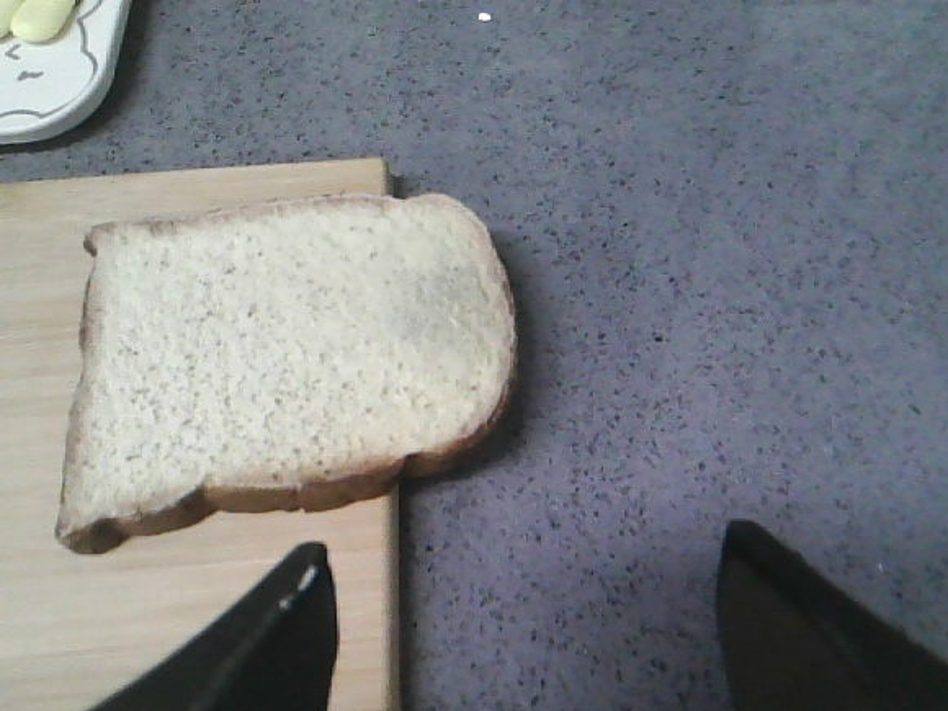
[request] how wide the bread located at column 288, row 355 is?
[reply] It's about 13.9 cm across.
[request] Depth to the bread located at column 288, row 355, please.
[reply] The camera is 25.9 cm from the bread located at column 288, row 355.
